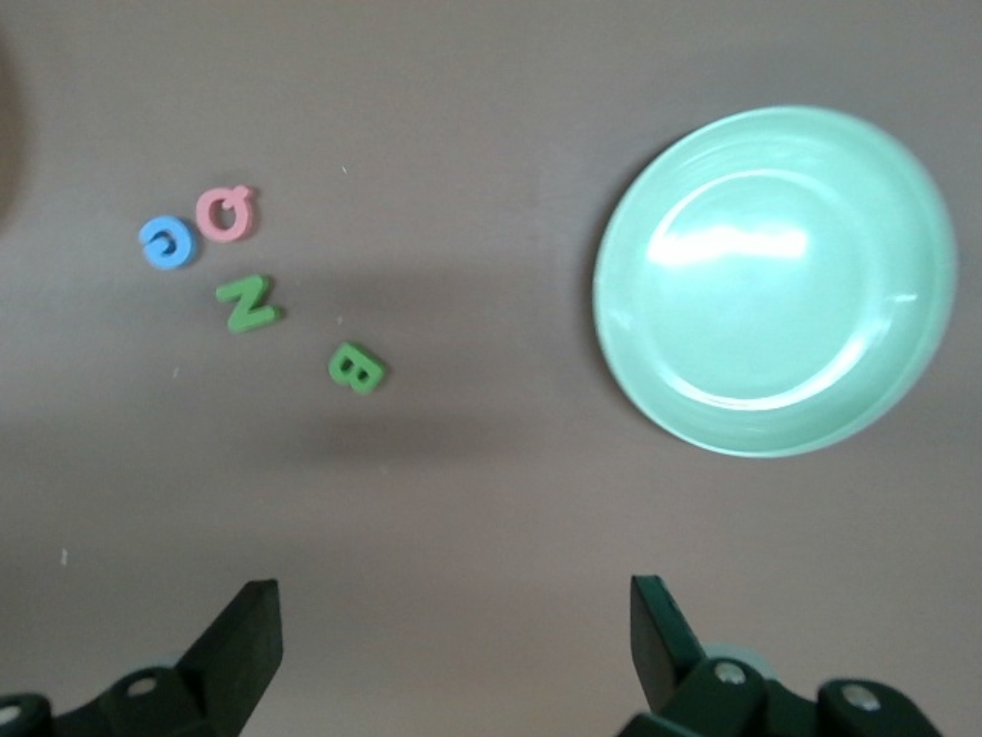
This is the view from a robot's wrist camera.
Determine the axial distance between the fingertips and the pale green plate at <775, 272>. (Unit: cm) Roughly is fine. 20 cm
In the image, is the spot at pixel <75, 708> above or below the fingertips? below
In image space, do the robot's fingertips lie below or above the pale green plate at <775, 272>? below
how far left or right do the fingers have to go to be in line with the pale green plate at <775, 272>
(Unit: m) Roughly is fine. right 0.18 m
